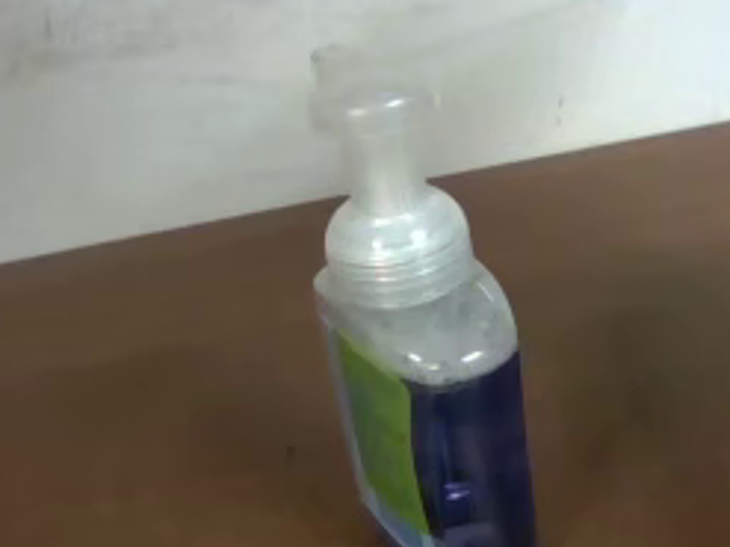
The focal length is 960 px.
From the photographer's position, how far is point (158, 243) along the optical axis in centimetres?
62.1

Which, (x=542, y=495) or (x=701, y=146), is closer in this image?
(x=542, y=495)

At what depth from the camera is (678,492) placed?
34.1cm

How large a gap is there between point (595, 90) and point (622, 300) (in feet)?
0.655

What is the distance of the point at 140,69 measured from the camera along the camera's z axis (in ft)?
1.935

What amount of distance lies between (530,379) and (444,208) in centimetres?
17.7

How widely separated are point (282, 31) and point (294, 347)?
20.9cm

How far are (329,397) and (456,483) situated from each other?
163 millimetres

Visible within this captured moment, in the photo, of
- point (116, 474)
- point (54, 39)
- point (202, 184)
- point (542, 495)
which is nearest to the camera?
point (542, 495)

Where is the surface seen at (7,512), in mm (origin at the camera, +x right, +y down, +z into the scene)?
(-153, 102, 405)

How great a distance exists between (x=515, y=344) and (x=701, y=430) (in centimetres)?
13.6

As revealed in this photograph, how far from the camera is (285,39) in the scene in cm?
58.7

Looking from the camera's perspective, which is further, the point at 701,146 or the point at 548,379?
the point at 701,146

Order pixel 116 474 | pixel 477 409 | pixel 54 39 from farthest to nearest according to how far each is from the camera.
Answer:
pixel 54 39 > pixel 116 474 > pixel 477 409

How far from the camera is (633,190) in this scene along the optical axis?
1.854 ft

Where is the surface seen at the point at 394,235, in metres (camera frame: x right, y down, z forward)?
(0.008, -0.010, 0.255)

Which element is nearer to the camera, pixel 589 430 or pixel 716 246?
pixel 589 430

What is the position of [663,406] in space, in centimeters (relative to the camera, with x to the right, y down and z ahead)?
(12.2, 5.4, 38.6)

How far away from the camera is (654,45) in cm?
60.3

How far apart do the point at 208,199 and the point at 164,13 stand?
11.9cm

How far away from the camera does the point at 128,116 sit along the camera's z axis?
601mm

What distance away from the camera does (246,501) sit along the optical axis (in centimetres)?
38.1

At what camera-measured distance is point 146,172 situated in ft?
2.033
